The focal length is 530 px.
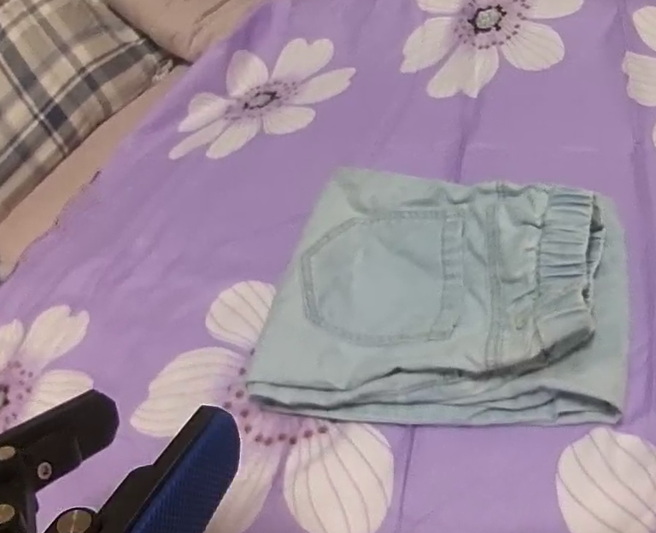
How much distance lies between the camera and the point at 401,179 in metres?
0.394

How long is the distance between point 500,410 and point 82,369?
0.347 meters

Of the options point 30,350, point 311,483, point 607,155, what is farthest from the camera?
point 30,350

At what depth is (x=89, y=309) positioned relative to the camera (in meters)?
0.482

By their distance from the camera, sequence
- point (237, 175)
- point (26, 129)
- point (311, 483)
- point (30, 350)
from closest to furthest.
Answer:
point (311, 483) < point (30, 350) < point (237, 175) < point (26, 129)

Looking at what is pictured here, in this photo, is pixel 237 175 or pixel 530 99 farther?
pixel 237 175

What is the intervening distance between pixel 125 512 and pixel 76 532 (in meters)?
0.010

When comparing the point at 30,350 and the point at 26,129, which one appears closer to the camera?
the point at 30,350

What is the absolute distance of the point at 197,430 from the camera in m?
0.108

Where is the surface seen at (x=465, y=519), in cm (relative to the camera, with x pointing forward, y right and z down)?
(24.4, 6.5, 13.2)

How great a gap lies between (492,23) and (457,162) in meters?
0.241

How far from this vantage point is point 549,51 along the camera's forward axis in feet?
1.684

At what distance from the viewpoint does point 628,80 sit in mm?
439

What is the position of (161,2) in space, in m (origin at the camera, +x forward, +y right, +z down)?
(0.862, -0.335, -0.474)

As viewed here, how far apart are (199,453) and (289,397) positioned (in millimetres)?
215

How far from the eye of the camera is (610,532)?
209 millimetres

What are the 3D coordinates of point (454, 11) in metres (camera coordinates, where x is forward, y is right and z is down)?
(0.604, 0.147, -0.327)

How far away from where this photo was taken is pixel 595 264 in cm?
30.2

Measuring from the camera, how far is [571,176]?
1.329 feet

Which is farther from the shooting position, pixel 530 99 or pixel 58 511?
pixel 530 99

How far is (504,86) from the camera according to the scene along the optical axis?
520 millimetres

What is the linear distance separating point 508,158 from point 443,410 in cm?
25.8

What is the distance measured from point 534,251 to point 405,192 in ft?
0.381
